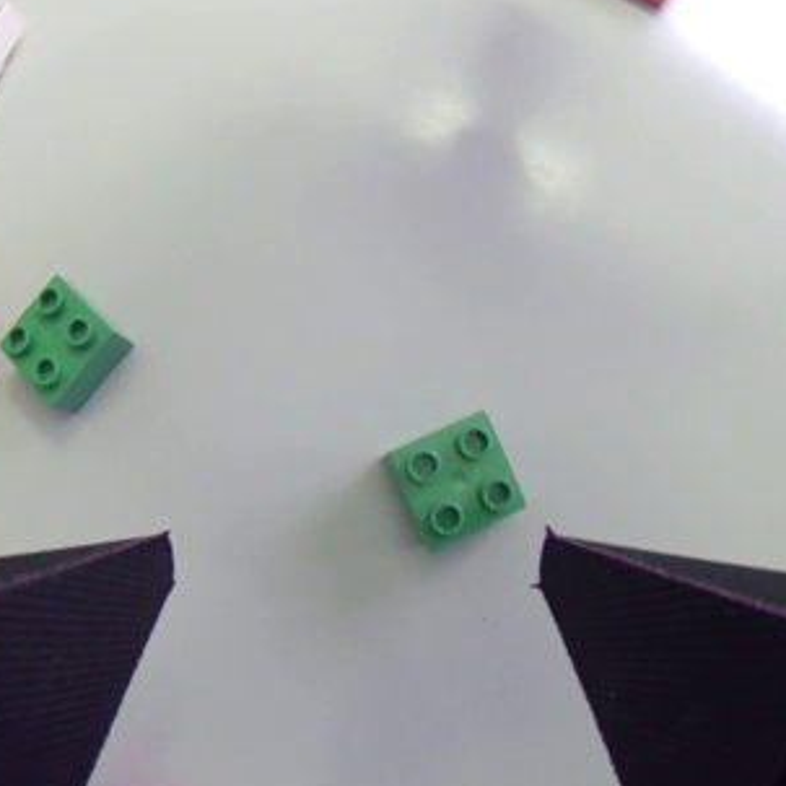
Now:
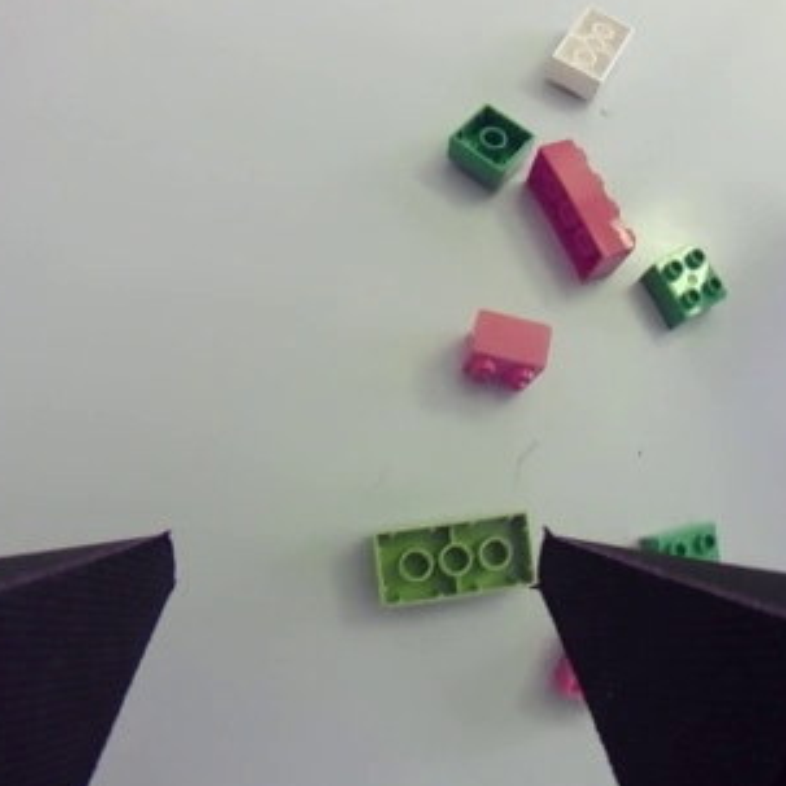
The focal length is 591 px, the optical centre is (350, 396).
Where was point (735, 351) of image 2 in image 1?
[187, 392]
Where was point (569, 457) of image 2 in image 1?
hidden
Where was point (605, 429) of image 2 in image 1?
hidden
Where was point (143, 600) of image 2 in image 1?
on the gripper
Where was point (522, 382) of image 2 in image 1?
out of view
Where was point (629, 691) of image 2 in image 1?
on the gripper
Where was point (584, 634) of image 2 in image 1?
on the gripper
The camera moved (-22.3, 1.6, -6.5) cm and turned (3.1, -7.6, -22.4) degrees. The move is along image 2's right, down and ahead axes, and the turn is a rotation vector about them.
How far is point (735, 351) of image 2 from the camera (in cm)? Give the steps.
Same point in image 1: (187, 392)
Lens distortion: too large to triangulate
Depth by eye: about 25.5 cm
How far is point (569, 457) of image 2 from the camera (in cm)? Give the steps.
Same point in image 1: hidden, so can't triangulate
Depth by eye: about 25.1 cm
